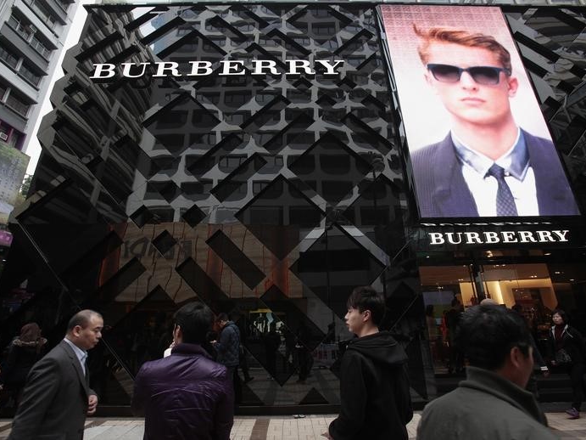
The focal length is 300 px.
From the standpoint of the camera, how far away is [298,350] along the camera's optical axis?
6.45m

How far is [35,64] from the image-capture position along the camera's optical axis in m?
22.0

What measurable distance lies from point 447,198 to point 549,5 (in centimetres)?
971

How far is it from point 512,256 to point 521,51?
7089 millimetres

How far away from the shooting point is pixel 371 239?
294 inches

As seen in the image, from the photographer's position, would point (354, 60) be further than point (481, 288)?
Yes

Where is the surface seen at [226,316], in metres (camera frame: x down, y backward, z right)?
(1.85, -5.85, -1.27)

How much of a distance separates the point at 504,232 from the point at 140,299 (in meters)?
8.66

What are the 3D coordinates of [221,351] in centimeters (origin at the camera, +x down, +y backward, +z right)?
(211, -489, -115)

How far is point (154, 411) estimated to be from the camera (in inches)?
63.2

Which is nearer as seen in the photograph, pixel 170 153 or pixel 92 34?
pixel 170 153

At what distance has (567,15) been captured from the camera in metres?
10.8

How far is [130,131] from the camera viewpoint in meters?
8.37

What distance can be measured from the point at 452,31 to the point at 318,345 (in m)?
10.6

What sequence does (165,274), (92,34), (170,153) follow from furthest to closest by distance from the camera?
(92,34) → (170,153) → (165,274)

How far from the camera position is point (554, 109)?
9269 mm

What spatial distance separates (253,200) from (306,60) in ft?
17.3

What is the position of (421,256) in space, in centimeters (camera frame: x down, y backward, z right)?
(92, -759, 320)

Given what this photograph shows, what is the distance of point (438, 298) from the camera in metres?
8.02

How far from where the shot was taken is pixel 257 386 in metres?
6.12

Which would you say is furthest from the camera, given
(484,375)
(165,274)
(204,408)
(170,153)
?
(170,153)

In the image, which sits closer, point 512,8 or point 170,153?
point 170,153

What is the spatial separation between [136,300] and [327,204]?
16.4 feet
